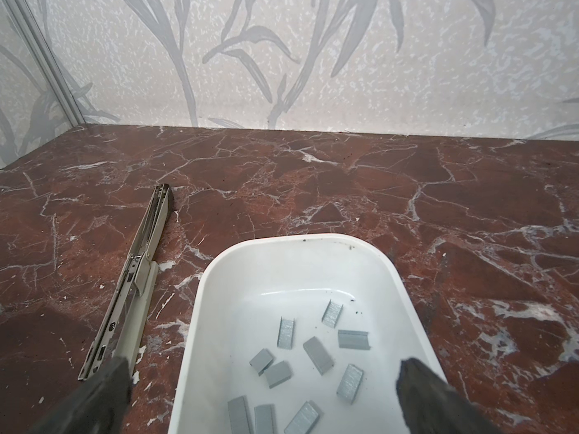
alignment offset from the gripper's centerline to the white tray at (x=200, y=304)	Left: 45 mm, then down: 76 mm
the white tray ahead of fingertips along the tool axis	107 mm
